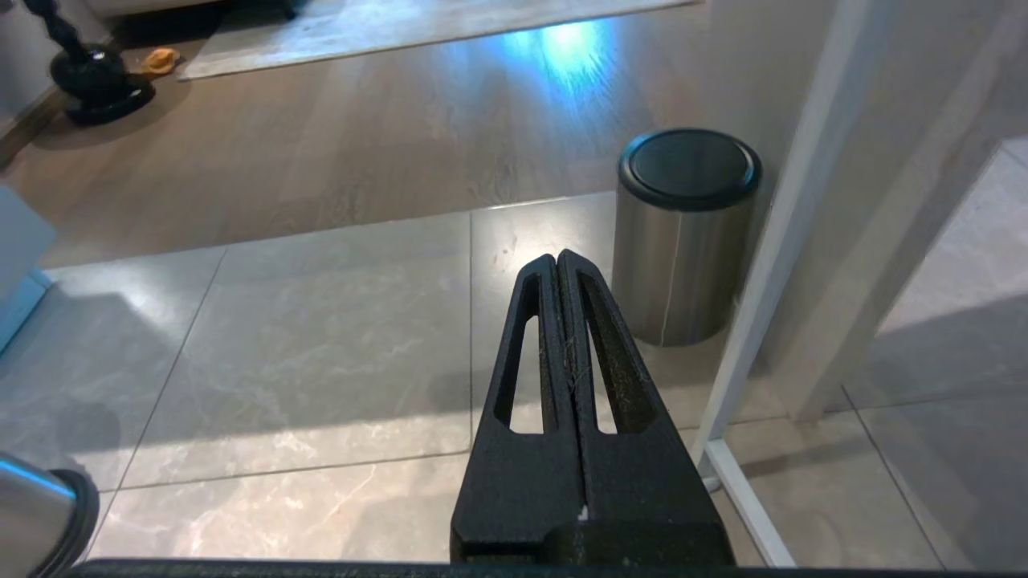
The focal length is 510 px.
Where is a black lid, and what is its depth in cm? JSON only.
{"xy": [691, 170], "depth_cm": 72.8}
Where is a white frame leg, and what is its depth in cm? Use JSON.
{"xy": [763, 321], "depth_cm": 45.2}
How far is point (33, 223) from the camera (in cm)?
106.8
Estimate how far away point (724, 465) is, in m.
0.606
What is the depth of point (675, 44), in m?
1.566
